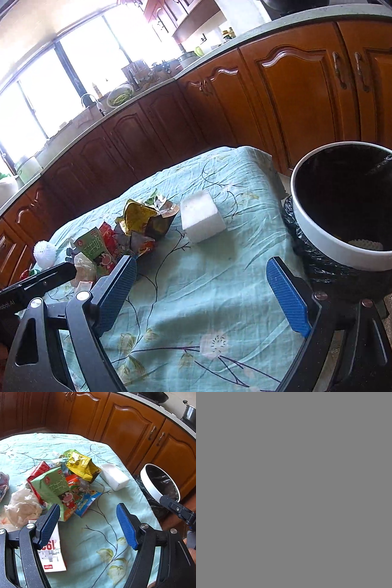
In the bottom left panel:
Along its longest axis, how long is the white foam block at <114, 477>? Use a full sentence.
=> In the real world, the longest dimension of the white foam block at <114, 477> is about 8.6 centimetres.
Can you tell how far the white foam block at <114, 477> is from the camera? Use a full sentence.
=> Seen from the camera, the white foam block at <114, 477> lies at a depth of 26.5 centimetres.
